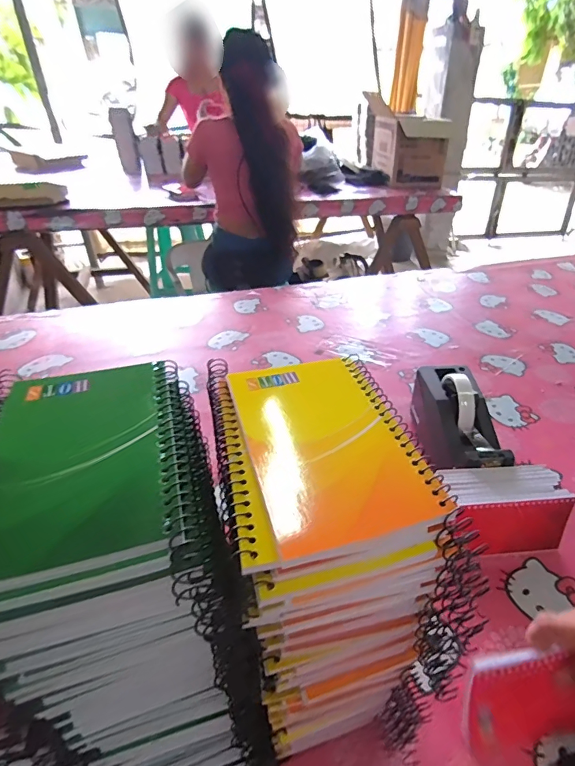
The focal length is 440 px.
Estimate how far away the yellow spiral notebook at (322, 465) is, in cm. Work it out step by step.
Edges: (235, 532), (450, 497)
Real size ≈ 11.5 cm
Size in the image = √((450 - 235)² + (532 - 497)²) = 218 px
Depth = focal length · real size / size in the image = 440 · 11.5 / 218 = 23.2 cm
